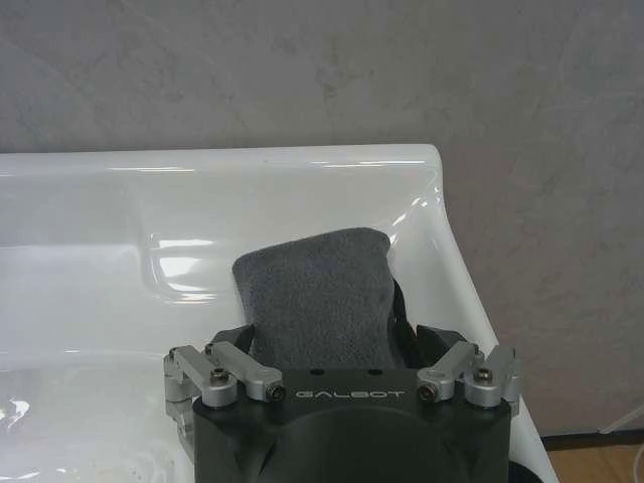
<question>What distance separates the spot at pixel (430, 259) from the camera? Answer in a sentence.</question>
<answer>In this image, the depth of the spot at pixel (430, 259) is roughly 255 millimeters.</answer>
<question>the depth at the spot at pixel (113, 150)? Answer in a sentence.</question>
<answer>From where the picture was taken, the spot at pixel (113, 150) is about 275 millimeters away.</answer>
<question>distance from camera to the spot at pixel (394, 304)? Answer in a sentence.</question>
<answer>From where the picture was taken, the spot at pixel (394, 304) is about 236 millimeters away.</answer>
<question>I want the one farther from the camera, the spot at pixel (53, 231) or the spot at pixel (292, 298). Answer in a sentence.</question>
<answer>Of the spot at pixel (53, 231) and the spot at pixel (292, 298), the camera is farther from the spot at pixel (53, 231).</answer>
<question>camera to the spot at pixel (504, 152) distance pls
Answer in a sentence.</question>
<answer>The estimated depth of the spot at pixel (504, 152) from the camera is 302 millimeters.</answer>
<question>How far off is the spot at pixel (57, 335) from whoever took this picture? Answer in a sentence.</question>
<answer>From the lens, the spot at pixel (57, 335) is about 257 millimeters away.</answer>
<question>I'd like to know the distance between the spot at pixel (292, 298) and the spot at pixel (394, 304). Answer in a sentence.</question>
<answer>The actual distance between the spot at pixel (292, 298) and the spot at pixel (394, 304) is close to 62 millimeters.</answer>
